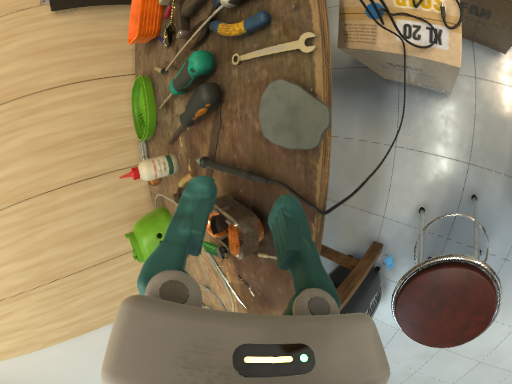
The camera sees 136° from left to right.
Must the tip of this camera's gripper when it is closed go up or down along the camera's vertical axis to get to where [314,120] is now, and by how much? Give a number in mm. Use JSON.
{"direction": "up", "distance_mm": 64}

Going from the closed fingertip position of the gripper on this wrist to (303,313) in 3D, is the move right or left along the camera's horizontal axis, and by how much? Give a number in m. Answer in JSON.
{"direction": "right", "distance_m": 0.023}

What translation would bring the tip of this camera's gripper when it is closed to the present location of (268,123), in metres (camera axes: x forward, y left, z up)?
(0.078, -0.019, 0.072)

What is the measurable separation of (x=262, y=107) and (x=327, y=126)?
0.238ft

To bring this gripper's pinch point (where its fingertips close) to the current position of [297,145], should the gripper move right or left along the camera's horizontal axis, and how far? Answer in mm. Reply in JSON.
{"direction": "right", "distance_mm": 43}

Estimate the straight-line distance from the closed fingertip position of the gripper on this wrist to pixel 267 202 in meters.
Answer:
0.12

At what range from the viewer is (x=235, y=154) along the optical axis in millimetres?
264

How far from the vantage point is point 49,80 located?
357mm

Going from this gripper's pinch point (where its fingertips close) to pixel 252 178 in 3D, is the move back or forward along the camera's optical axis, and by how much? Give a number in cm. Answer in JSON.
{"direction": "forward", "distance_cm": 11.3}

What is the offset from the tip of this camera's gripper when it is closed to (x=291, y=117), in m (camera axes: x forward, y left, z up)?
(0.056, -0.038, 0.071)

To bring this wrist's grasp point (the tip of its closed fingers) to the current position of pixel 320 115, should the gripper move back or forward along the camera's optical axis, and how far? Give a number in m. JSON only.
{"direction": "forward", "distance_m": 0.035}

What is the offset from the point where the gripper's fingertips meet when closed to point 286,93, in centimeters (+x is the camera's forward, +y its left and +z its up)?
(5.1, -3.4, 9.2)

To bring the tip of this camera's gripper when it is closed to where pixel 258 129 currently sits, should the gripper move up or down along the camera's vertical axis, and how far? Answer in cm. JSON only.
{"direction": "up", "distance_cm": 7.2}

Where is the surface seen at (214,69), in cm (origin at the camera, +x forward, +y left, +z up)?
(24.8, 5.4, 16.1)

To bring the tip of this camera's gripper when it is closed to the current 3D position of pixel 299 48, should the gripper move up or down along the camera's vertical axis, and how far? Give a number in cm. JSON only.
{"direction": "up", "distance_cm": 12.7}

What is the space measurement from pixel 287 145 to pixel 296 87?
53 millimetres

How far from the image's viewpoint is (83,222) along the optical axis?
1.788 ft

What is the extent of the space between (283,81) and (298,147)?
0.201 ft

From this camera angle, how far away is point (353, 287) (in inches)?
24.32

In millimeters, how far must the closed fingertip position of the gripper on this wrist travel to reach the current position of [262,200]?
128
